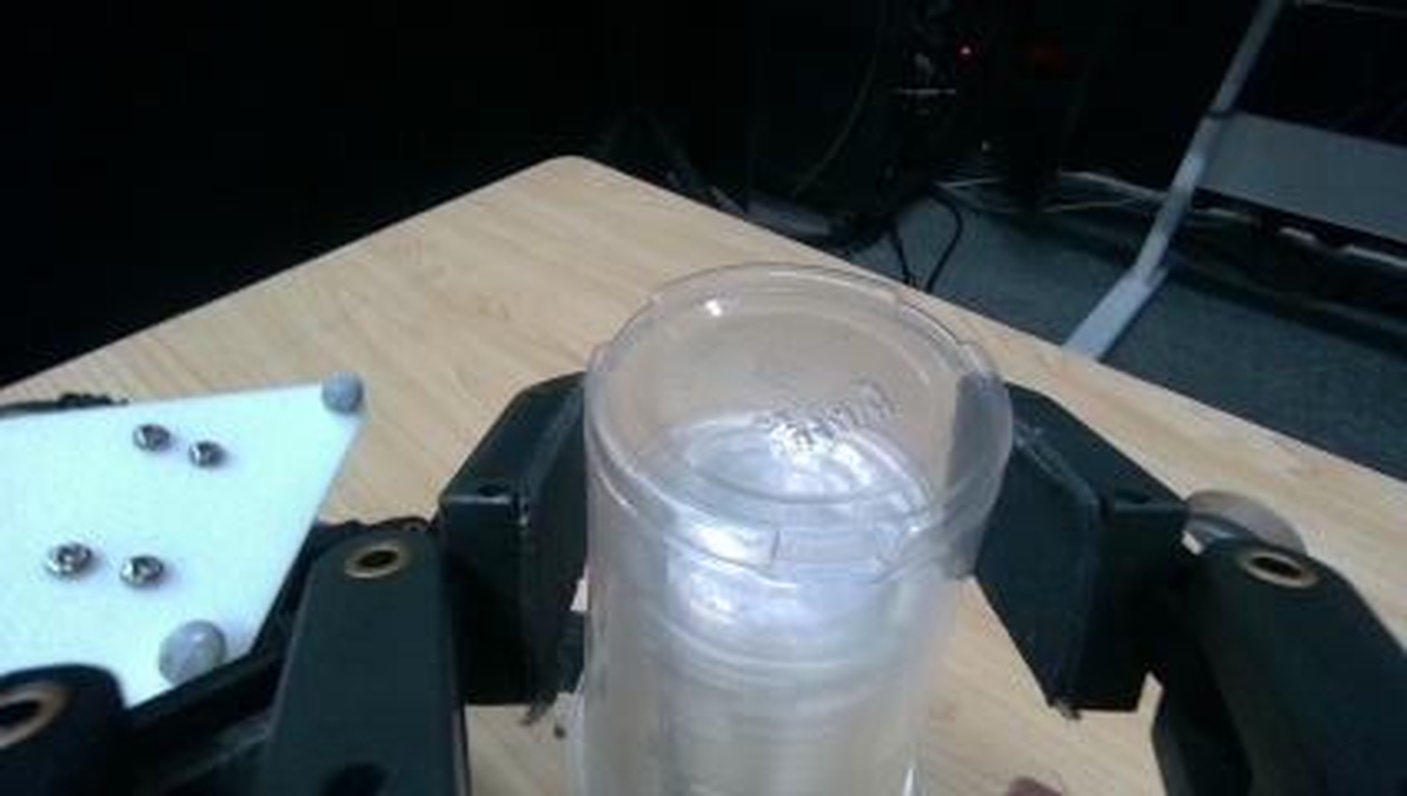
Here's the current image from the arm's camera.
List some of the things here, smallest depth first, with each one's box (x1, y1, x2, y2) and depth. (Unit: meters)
white plastic board: [0, 385, 362, 703], 0.091 m
grey metal stand: [1065, 0, 1284, 358], 1.481 m

